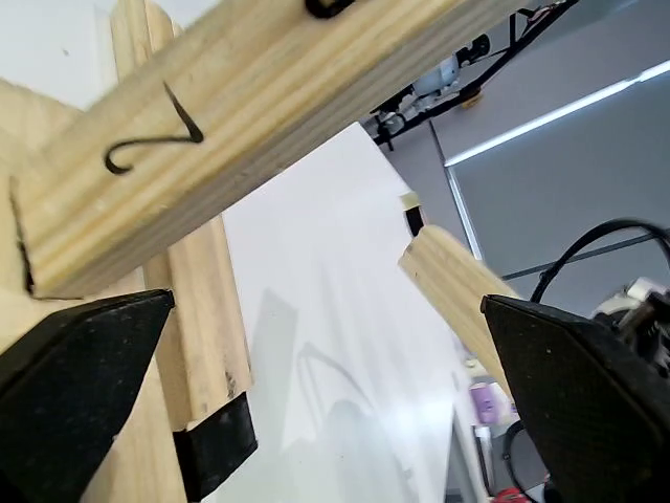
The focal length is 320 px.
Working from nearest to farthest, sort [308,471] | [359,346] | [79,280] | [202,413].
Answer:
[79,280]
[202,413]
[308,471]
[359,346]

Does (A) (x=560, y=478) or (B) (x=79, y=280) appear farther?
(B) (x=79, y=280)

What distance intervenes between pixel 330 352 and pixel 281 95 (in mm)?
225

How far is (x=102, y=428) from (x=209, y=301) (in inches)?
3.19

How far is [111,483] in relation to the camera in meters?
0.100

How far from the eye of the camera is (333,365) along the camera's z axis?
0.276 metres

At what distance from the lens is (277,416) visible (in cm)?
19.6

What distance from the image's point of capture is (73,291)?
0.308ft

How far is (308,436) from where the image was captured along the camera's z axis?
217 mm

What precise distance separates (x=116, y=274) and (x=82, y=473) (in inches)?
1.95

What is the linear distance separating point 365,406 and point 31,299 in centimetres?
27.0

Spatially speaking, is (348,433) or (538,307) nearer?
(538,307)

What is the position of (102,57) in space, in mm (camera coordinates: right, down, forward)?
(-125, -117, 170)

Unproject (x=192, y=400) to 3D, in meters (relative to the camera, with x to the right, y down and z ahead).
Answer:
(-0.058, 0.051, 0.130)

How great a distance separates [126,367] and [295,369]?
0.522 feet

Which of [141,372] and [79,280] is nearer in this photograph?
[141,372]

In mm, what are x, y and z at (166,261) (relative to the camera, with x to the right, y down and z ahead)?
(-58, -4, 110)

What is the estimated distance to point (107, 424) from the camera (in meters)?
0.073

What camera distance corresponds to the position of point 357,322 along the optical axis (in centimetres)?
35.8

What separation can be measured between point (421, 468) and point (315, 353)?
25.9 cm

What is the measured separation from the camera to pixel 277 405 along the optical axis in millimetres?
199

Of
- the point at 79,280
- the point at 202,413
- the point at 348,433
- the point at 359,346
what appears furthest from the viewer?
the point at 359,346

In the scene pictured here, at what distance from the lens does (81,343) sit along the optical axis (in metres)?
0.065
